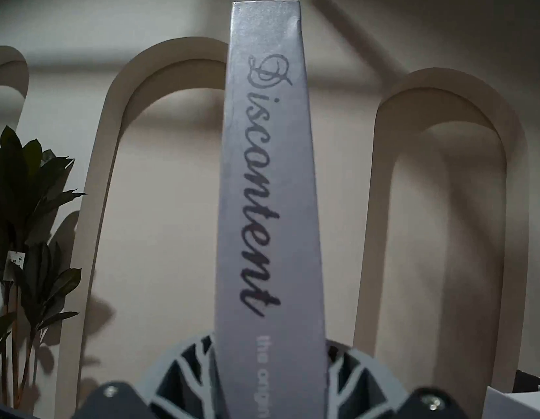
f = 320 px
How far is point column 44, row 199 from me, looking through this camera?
4.4 feet, roughly.
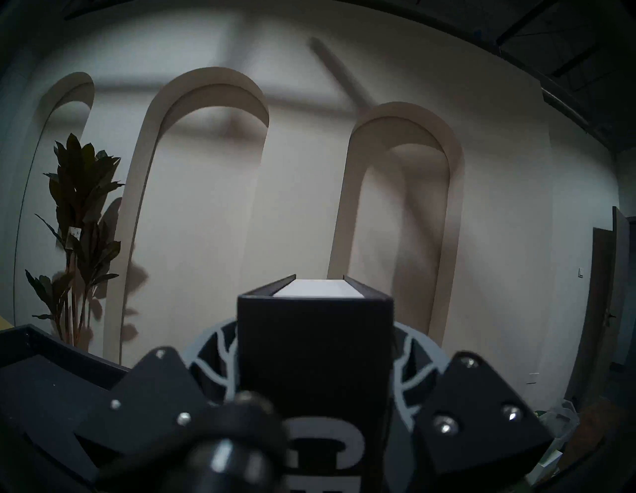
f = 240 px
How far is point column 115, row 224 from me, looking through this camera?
4.2 feet, roughly.
